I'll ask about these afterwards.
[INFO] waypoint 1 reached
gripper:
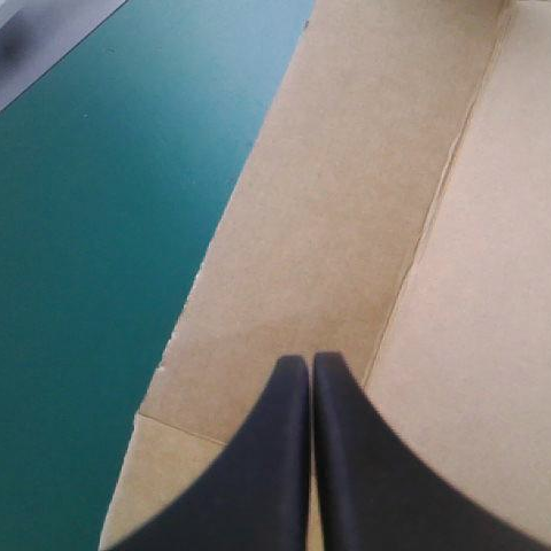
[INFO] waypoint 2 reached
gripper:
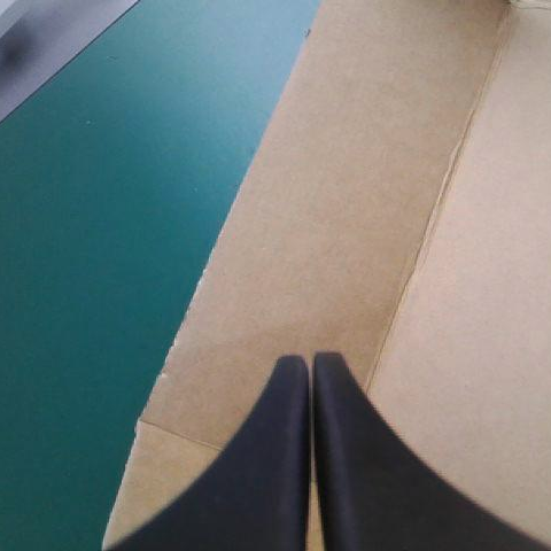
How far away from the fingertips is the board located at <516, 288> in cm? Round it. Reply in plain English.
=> I estimate 18 centimeters.
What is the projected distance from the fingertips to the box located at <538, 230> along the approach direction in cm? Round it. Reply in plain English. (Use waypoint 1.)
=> That'd be 16 centimeters.
